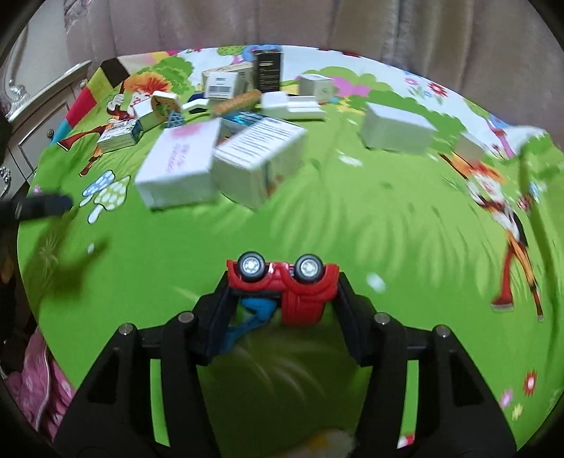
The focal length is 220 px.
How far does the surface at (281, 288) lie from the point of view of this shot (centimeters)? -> 9.8 cm
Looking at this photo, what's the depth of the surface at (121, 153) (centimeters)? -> 22.9 cm
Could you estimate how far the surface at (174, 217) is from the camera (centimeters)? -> 15.7 cm
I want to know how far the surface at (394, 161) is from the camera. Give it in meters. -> 0.205 m
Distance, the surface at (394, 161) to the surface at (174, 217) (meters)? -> 0.219 m
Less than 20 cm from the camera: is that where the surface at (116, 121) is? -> no
